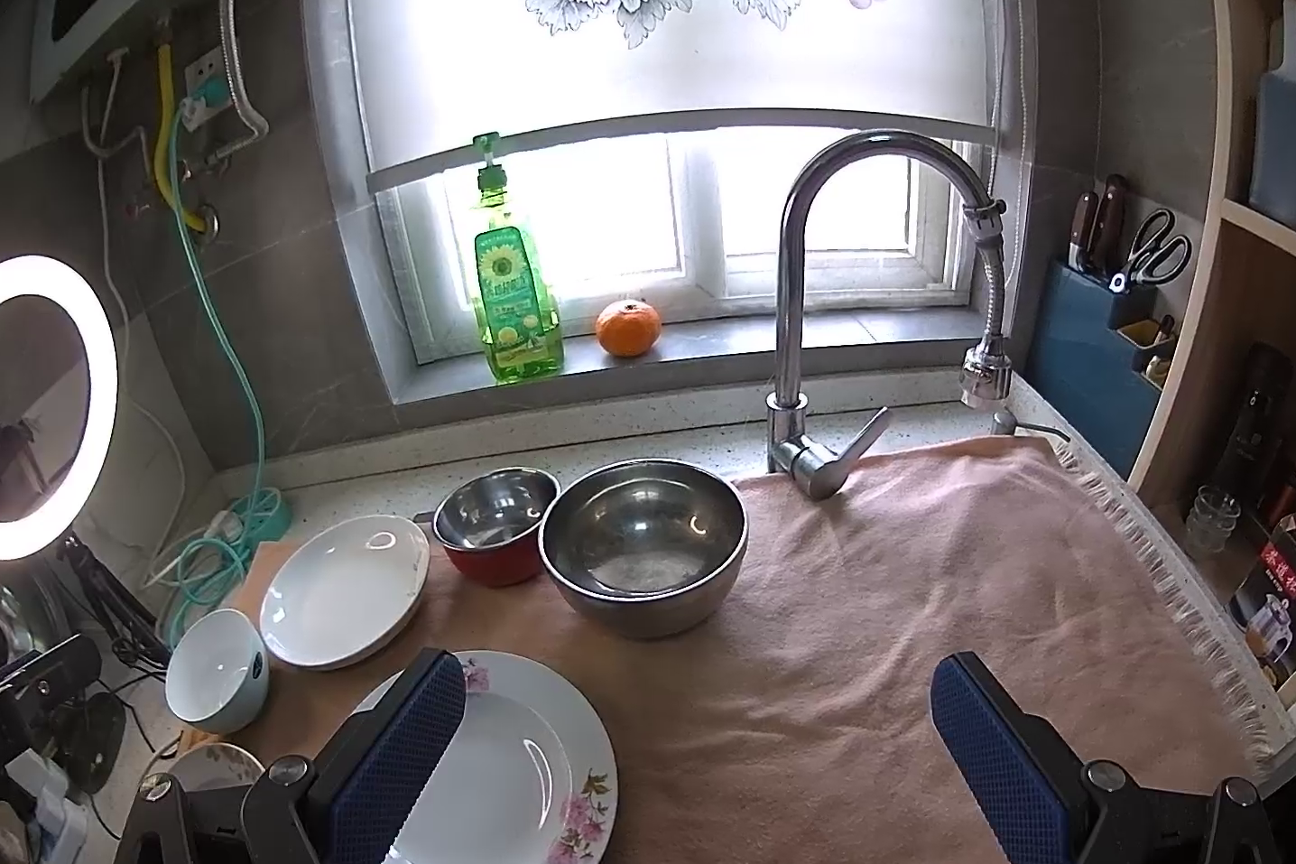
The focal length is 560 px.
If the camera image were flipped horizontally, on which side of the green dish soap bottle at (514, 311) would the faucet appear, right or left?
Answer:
left
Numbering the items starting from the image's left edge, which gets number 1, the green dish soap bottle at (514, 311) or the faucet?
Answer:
the green dish soap bottle
